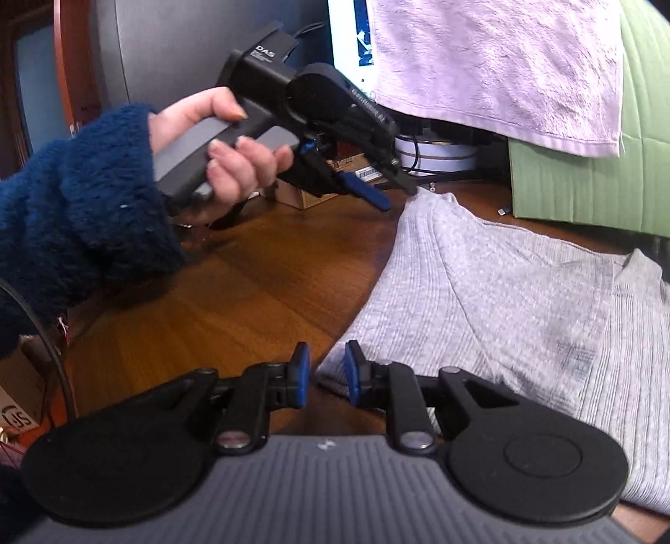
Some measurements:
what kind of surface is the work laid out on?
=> It's laid out on a brown wooden tabletop.
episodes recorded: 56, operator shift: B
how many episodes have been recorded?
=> 56 episodes have been recorded.
How much distance separates the camera from the spot at 235,293? Use cm. Round it.
=> 25 cm
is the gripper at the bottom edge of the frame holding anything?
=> It doesn't appear to be holding anything; its blue-tipped jaws are open, with grey fabric just beyond them.
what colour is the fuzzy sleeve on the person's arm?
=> The fuzzy sleeve is dark blue.
